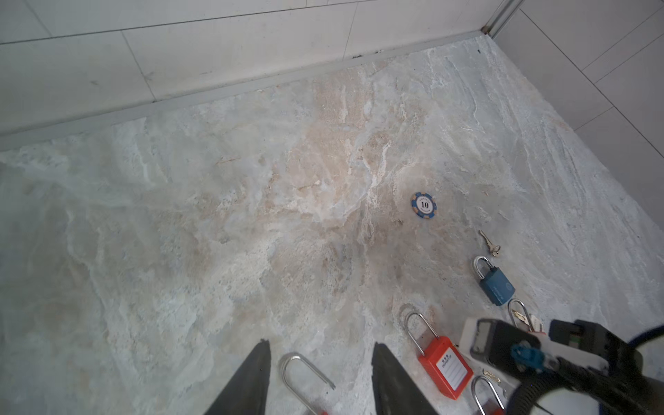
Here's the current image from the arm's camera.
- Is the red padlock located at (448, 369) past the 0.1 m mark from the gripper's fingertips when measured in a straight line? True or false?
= true
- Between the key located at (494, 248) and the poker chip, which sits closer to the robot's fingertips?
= poker chip
